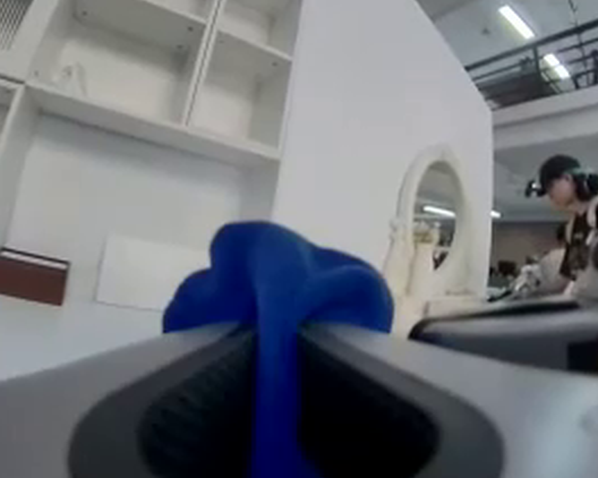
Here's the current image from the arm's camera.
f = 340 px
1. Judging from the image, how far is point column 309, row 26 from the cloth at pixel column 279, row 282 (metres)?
1.48
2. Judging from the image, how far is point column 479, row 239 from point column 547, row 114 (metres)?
2.59
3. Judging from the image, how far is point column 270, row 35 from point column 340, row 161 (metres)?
0.60
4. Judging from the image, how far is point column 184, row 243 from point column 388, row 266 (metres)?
0.94
